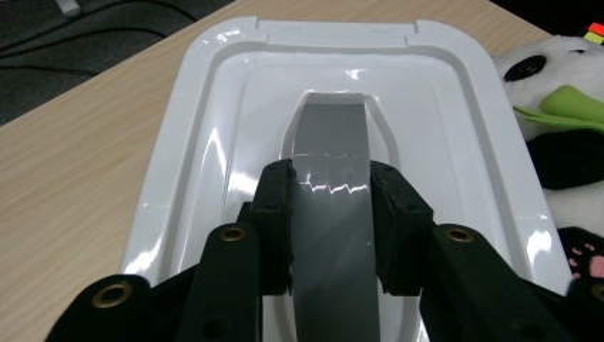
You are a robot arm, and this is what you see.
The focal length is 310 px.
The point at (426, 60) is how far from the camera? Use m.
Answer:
0.189 m.
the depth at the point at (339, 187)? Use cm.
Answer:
10.0 cm.
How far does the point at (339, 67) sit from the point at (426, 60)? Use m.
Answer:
0.054 m.
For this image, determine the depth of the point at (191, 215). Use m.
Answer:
0.152 m.
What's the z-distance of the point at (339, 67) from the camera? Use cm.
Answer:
18.7 cm.
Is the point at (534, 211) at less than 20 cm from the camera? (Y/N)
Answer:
Y.
